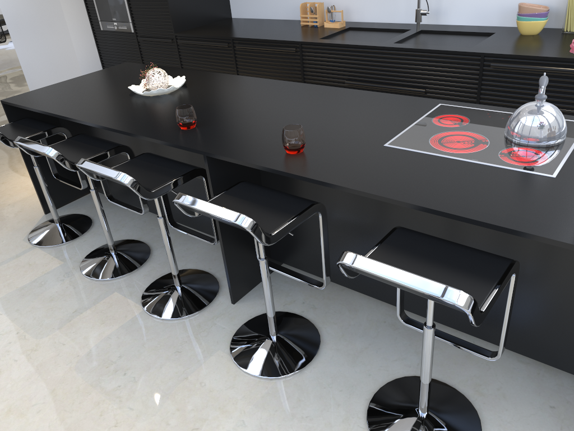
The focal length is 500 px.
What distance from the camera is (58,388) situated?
2.19 metres

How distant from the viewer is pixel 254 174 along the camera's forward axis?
2444mm

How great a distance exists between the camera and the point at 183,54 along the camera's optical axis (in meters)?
4.87

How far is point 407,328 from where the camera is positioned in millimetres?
2314

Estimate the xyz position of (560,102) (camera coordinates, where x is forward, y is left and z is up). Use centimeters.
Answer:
(301, -166, 68)

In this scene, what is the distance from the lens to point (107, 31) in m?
5.46

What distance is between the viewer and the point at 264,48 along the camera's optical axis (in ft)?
13.8

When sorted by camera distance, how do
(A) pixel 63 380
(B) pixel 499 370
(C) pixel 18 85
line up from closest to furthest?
(B) pixel 499 370 < (A) pixel 63 380 < (C) pixel 18 85

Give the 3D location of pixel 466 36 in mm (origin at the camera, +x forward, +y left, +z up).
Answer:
(3641, -1316, 1308)

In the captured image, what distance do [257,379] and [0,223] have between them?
8.20 feet

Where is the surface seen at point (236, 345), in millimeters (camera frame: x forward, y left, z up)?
(2289, 231, -598)

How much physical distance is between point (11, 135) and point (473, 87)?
2906 mm

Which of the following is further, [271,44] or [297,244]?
[271,44]

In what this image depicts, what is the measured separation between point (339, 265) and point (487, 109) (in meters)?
1.29

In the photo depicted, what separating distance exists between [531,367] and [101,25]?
17.5ft

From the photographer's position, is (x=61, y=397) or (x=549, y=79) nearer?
(x=61, y=397)

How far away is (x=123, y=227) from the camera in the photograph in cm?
337

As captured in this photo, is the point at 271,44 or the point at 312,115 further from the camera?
the point at 271,44

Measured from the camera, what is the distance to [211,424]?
6.43 ft

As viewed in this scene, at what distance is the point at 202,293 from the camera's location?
263cm

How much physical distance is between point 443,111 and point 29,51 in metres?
5.74

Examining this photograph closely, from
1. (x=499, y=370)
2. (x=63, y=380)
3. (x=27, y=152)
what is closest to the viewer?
(x=499, y=370)

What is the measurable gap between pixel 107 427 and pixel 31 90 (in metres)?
5.96
